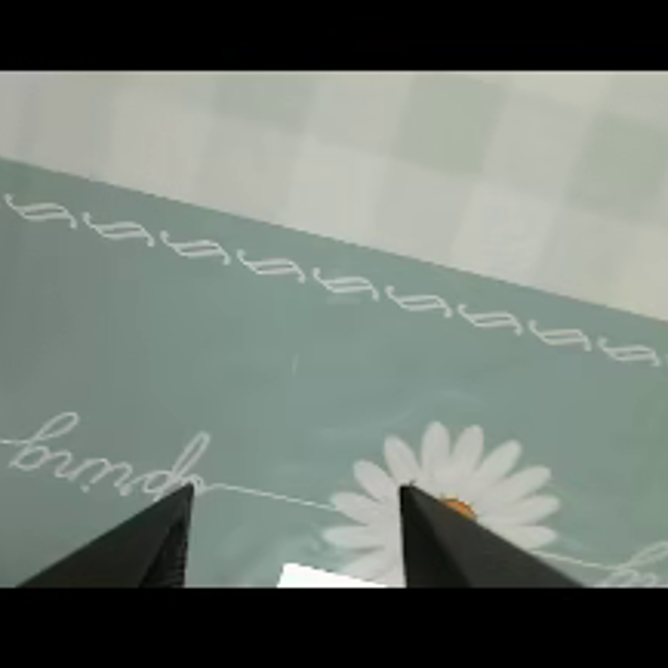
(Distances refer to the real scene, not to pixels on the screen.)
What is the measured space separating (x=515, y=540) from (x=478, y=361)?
4.03 inches

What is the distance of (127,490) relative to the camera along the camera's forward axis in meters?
0.35

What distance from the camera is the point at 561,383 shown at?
353mm

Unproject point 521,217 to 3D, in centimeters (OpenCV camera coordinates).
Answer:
(8.5, -5.3, 32.8)

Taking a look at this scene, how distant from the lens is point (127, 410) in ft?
1.12

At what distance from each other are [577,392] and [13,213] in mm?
279

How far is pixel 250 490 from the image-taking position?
35.6 centimetres

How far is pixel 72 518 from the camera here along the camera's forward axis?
0.35 m

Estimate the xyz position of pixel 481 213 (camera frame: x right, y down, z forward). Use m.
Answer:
(0.066, -0.054, 0.327)

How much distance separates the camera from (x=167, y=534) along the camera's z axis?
0.530ft

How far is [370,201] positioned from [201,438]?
0.14 m

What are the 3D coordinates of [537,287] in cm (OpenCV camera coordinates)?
(9.5, -2.1, 33.8)

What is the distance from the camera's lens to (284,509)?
0.36 m

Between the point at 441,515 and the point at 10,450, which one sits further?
the point at 10,450

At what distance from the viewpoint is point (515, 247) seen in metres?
0.33

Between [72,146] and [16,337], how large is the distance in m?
0.09

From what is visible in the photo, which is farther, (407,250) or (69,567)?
(407,250)

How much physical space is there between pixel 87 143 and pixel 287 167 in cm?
8.8

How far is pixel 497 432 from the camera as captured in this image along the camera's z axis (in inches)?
14.08

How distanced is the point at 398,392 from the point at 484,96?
139 mm
